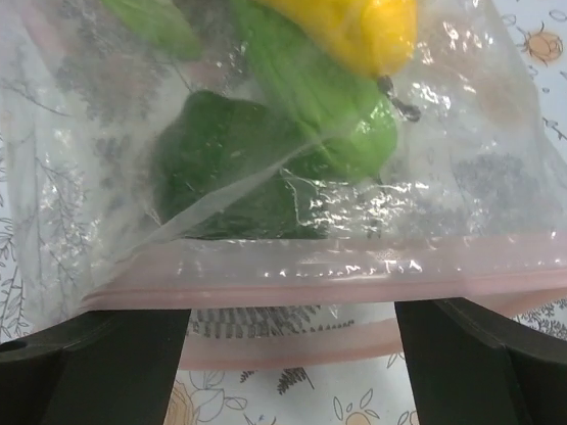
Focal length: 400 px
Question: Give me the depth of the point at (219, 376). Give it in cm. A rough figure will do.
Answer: 19 cm

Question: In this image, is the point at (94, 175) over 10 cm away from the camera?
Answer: Yes

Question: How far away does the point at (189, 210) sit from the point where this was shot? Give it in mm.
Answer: 163 mm

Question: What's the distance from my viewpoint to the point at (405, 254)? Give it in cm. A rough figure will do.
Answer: 11 cm

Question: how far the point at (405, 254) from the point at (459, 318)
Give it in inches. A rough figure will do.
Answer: 1 in

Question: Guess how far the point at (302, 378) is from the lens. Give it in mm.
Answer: 191 mm

